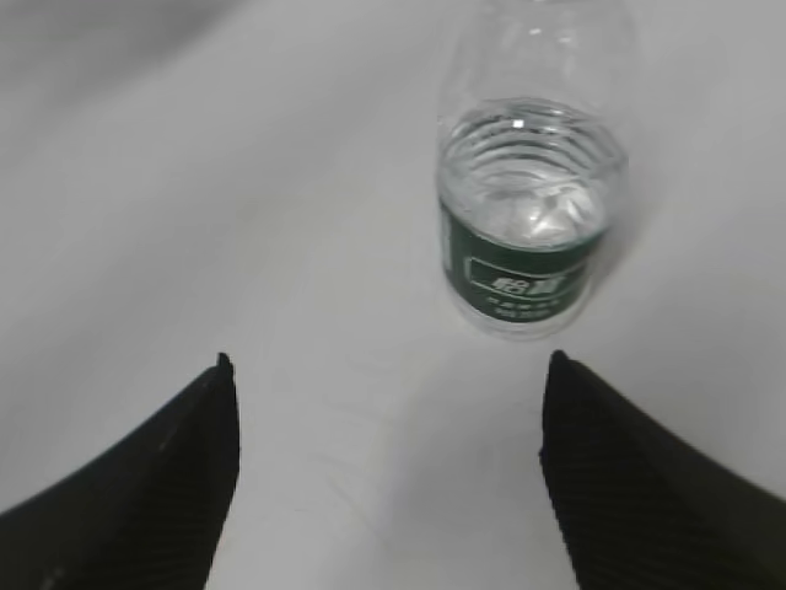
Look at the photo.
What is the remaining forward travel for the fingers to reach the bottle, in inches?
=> about 3.1 in
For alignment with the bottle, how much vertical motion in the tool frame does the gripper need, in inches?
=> 1.2 in up
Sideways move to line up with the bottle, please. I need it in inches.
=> 1.8 in right
